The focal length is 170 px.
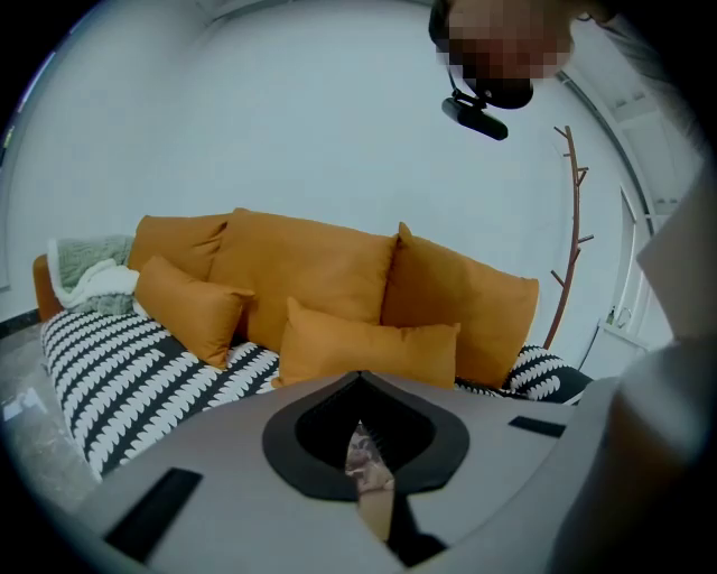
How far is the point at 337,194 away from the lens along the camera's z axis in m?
0.541

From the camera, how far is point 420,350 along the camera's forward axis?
0.270m

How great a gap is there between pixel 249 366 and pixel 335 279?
0.271 metres

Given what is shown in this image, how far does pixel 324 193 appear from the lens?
1.772 feet

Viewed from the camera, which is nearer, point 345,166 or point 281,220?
point 281,220

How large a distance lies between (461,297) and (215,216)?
31.02 inches

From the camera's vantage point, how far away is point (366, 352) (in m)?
0.263

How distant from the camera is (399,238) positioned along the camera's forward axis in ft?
1.384

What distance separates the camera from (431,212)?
1.800ft

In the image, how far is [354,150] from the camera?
0.508 meters

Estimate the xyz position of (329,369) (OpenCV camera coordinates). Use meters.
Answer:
(-0.042, 0.131, 0.255)

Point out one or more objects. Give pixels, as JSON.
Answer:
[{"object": "bare coat stand", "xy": [576, 222]}, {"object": "cover", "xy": [365, 471]}]

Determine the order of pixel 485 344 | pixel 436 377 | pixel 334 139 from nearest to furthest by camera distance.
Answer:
pixel 436 377 → pixel 485 344 → pixel 334 139

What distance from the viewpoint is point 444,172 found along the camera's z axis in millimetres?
514

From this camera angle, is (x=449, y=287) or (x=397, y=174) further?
(x=397, y=174)

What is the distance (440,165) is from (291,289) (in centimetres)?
66.5

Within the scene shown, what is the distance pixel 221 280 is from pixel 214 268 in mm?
60

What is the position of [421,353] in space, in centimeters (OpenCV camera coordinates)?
(11.2, 11.2, 26.7)
